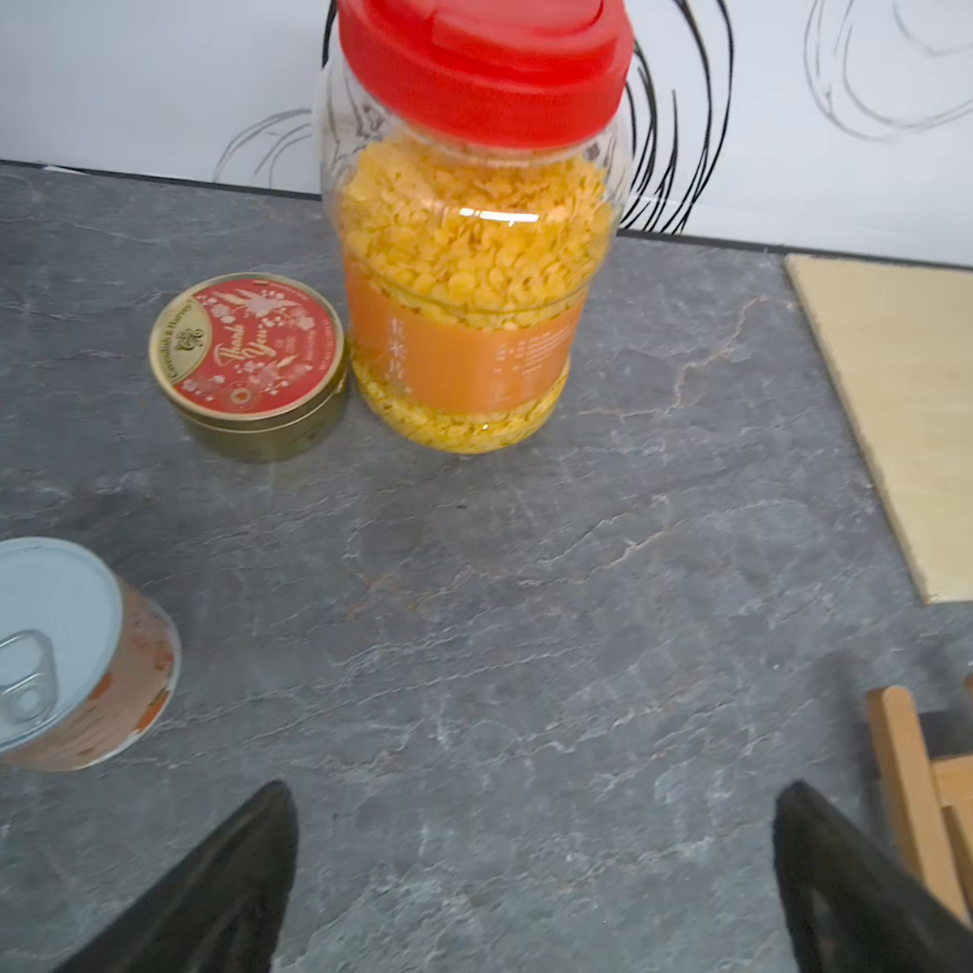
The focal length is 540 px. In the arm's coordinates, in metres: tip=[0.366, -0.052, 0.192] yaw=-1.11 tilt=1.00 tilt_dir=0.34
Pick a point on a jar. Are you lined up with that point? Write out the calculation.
Jar: pixel (473, 278)
Spot straight below the gripper: (462, 815)
Error right in the picture ≈ -0.018 m, ignoring height (the point only appears right of the landing spot because of the viewpoint)
Error up in the picture ≈ 0.183 m
Picture right, in the arm's axes = (cos(yaw), sin(yaw)) = (cos(-1.11), sin(-1.11)) = (0.445, -0.896)
Picture up, in the arm's axes = (-sin(yaw), cos(yaw)) = (0.896, 0.445)
Move = error right · picture right + error up · picture up = -0.018 · (0.445, -0.896) + 0.183 · (0.896, 0.445) = (0.156, 0.098) m
Goal = tip + move = (0.366, -0.052) + (0.156, 0.098) = (0.522, 0.046) m
Distance to move = √(0.156² + 0.098²) = 0.184 m
Lined up (within 0.02 m)? 0.184 ≥ 0.02, so no
